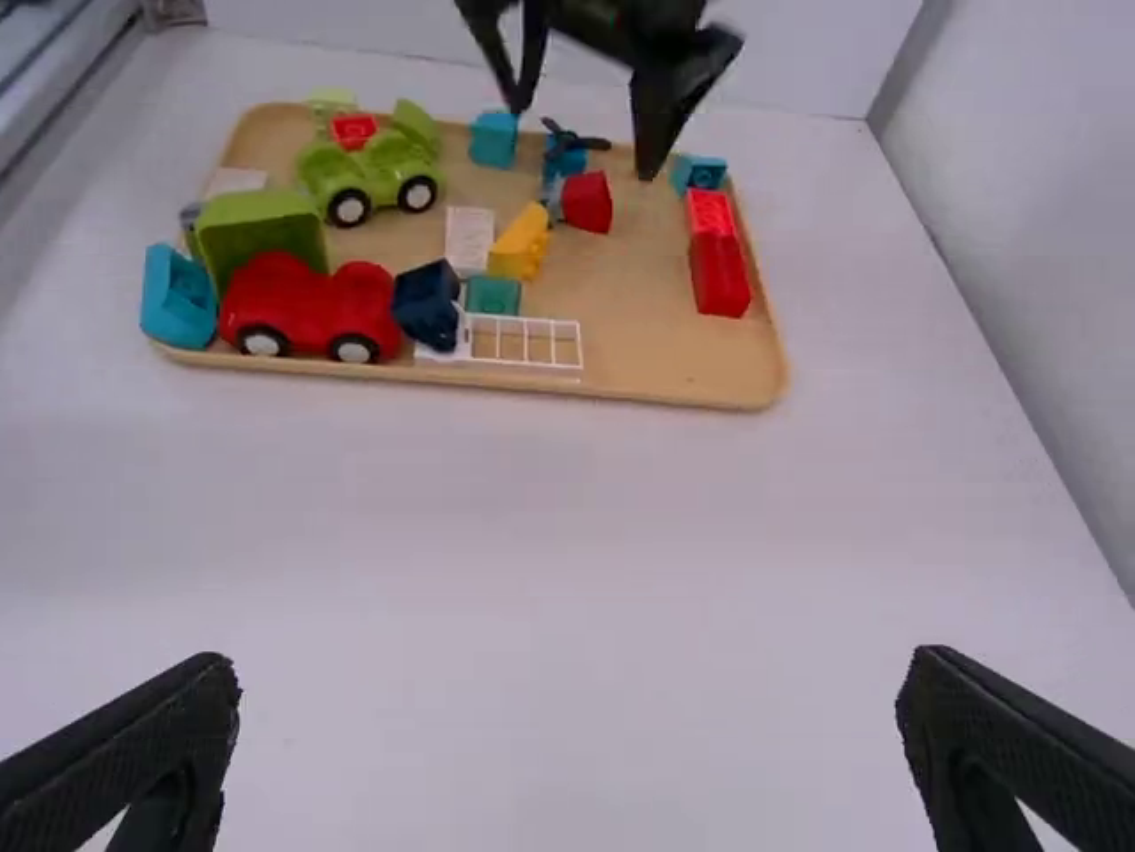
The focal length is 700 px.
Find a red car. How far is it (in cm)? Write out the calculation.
Location: (281, 309)
Edges: (222, 300), (390, 313)
Size in pixels = sqrt((390 - 222)^2 + (313 - 300)^2) = 169 px
True size ≈ 8.9 cm
Depth = focal length * true size / size in pixels = 700 * 8.9 / 169 = 36.9 cm
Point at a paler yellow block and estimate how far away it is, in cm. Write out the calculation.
Location: (518, 252)
Edges: (502, 234), (545, 252)
Size in pixels = sqrt((545 - 502)^2 + (252 - 234)^2) = 47 px
True size ≈ 3.0 cm
Depth = focal length * true size / size in pixels = 700 * 3.0 / 47 = 44.7 cm
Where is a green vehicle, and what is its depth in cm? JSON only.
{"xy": [392, 173], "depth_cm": 46.9}
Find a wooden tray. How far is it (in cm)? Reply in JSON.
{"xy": [651, 350], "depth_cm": 44.1}
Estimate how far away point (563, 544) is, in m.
0.35
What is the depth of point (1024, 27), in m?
0.53
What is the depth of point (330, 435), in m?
0.37
